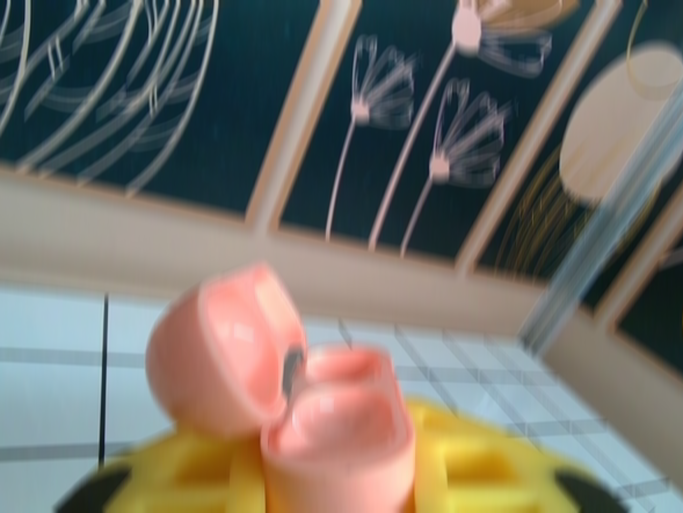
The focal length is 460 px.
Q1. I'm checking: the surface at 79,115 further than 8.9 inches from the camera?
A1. yes

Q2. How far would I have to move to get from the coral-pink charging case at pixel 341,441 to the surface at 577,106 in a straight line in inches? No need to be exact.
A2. 29 inches

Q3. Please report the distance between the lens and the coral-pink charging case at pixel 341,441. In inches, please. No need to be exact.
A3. 3 inches

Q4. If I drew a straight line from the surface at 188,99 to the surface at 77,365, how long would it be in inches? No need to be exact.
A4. 11 inches

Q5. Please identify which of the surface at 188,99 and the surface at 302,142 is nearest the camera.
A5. the surface at 188,99

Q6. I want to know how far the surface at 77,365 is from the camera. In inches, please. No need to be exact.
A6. 16 inches

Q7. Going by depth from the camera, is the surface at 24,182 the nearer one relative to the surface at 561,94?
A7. yes

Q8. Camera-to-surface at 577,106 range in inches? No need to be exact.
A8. 26 inches

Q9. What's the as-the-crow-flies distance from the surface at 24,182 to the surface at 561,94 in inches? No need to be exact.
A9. 26 inches

